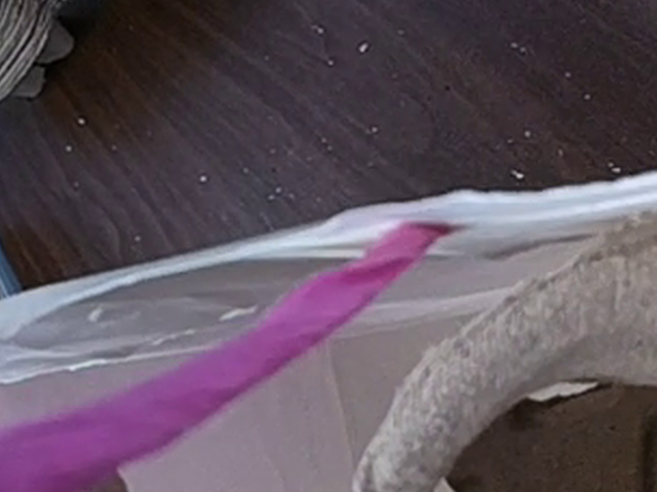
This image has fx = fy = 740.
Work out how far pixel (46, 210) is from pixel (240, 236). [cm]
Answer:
19.2cm
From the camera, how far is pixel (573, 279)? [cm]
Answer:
7.5cm
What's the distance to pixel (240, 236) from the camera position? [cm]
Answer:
42.0cm
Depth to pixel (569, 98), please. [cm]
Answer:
33.8cm
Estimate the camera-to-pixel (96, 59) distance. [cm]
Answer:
52.9cm
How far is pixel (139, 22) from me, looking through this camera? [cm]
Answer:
51.2cm
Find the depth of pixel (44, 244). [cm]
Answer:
51.3cm
